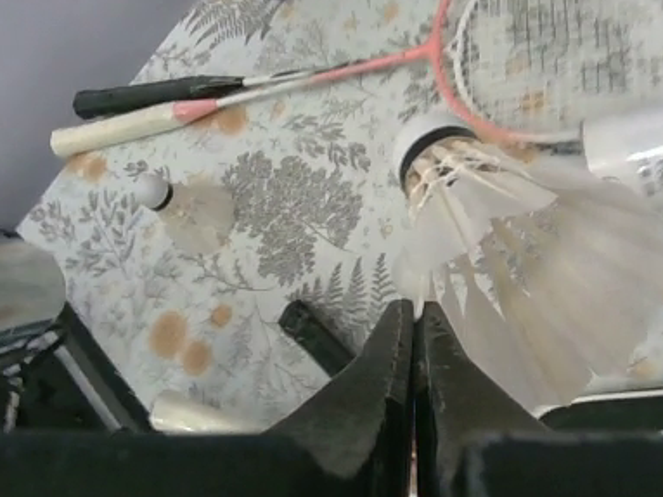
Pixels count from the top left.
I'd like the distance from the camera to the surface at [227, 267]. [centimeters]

approximately 59.2 cm

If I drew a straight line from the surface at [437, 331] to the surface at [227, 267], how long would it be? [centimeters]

approximately 48.3 cm

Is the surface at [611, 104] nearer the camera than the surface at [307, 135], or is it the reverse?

the surface at [611, 104]

